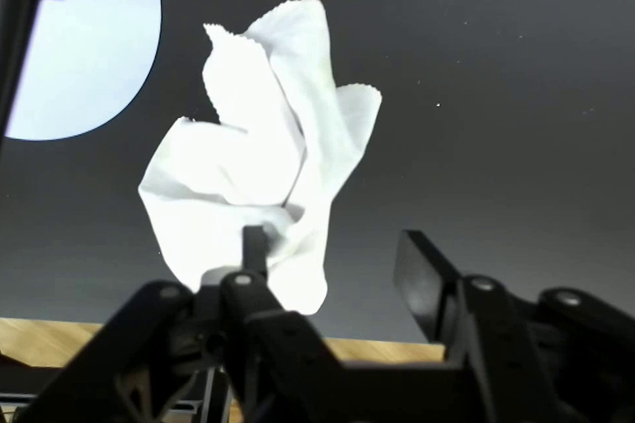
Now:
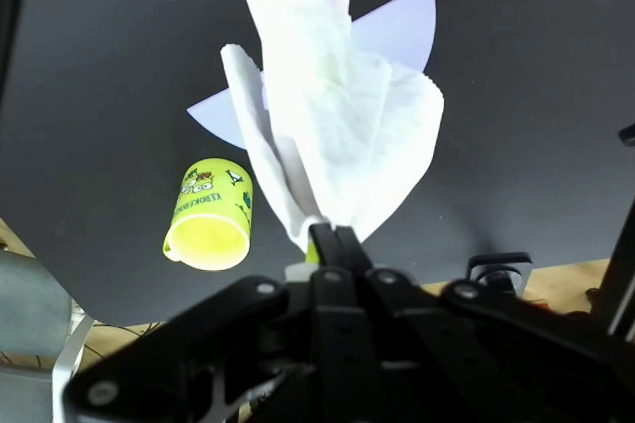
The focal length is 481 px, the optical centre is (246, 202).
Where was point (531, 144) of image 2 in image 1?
hidden
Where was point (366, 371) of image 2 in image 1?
on the gripper
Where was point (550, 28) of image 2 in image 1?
hidden
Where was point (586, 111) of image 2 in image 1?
hidden
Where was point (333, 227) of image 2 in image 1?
moved
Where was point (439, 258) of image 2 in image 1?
hidden
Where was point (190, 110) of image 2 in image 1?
out of view
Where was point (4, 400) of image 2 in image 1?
out of view
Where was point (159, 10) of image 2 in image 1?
out of view
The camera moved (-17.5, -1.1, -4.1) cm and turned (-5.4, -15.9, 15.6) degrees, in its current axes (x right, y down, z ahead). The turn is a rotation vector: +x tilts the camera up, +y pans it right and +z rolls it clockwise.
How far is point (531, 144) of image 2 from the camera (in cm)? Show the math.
Match in image 1: hidden, so can't triangulate
Estimated depth: about 51.6 cm
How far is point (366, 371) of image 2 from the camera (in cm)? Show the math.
Match in image 1: it moves with the camera, so can't triangulate
Estimated depth: about 8.5 cm
